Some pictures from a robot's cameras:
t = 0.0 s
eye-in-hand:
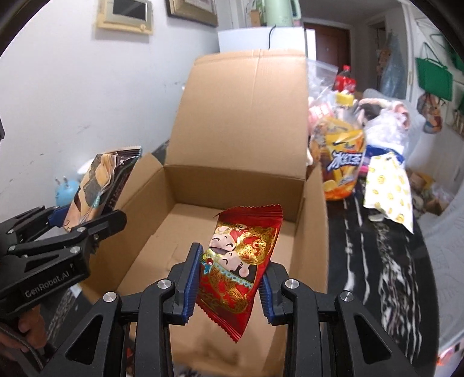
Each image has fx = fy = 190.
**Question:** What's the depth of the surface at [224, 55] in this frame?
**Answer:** 309 mm

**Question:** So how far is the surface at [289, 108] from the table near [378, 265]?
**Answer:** 281 mm

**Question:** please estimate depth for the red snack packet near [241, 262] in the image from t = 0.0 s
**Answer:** 93 mm

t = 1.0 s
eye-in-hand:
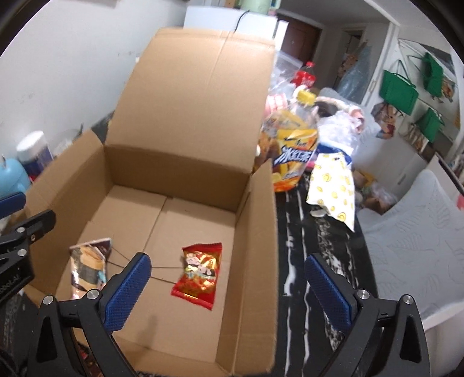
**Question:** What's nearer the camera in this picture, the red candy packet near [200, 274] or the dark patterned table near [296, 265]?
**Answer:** the red candy packet

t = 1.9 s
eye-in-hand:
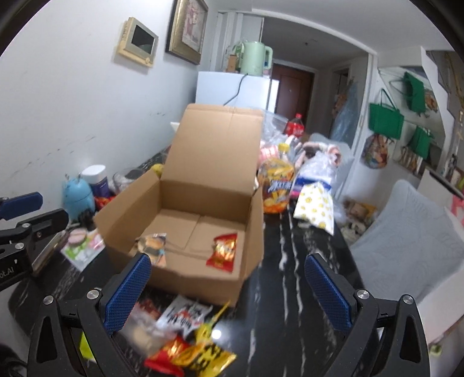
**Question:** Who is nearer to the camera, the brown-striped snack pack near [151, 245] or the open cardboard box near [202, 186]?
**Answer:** the brown-striped snack pack

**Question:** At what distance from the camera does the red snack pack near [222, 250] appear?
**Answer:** 350 mm

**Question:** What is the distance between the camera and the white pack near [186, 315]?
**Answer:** 220 mm

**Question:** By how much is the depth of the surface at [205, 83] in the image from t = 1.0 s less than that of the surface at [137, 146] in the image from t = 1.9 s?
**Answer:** 460 mm

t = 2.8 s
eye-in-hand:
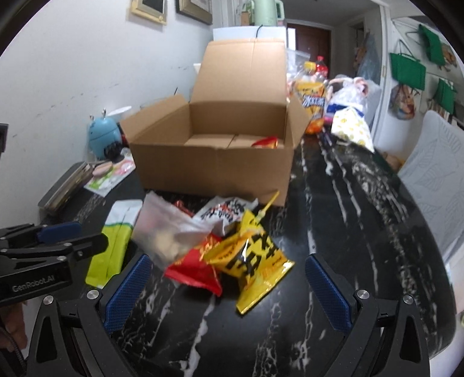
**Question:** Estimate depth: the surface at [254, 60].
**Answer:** 399 mm

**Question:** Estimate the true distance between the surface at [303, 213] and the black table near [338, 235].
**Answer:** 57 mm

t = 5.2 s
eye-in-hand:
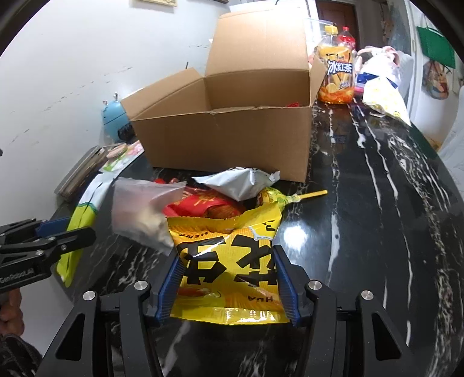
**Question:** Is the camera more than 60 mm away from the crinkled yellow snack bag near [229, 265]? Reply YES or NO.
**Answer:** YES

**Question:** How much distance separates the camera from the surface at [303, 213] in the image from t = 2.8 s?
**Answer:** 239 mm

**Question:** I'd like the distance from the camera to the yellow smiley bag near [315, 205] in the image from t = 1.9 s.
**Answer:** 513 mm

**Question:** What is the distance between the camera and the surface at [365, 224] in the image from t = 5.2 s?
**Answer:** 144 mm

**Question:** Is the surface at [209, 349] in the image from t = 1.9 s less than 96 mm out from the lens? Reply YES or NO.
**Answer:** NO

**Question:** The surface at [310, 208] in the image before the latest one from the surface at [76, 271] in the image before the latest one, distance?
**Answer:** 338 mm

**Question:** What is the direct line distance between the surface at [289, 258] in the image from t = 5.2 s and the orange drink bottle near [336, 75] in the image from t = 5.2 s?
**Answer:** 404 mm

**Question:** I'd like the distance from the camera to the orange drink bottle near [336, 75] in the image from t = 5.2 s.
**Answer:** 313 mm

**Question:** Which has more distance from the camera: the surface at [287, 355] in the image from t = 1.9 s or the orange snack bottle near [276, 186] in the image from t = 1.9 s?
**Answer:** the orange snack bottle near [276, 186] in the image from t = 1.9 s

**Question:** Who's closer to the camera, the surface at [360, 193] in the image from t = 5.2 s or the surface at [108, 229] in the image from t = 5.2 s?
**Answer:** the surface at [360, 193] in the image from t = 5.2 s

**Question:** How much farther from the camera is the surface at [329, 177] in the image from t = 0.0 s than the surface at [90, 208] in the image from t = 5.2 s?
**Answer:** 149 mm

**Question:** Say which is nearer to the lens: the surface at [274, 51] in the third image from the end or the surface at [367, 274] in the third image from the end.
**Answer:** the surface at [367, 274] in the third image from the end

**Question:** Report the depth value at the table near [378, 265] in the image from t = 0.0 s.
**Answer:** 206 mm

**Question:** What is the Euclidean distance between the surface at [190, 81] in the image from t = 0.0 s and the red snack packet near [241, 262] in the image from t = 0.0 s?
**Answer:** 350 mm

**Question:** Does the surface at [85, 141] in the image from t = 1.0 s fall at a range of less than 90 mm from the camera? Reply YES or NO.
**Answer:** NO

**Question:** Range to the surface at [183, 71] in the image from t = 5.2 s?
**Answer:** 328 mm

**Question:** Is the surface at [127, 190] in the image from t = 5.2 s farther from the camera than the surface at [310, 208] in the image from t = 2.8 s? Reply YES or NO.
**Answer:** NO

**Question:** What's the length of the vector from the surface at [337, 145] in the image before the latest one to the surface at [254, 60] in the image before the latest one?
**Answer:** 305 mm

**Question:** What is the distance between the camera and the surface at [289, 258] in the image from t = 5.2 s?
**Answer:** 140 mm

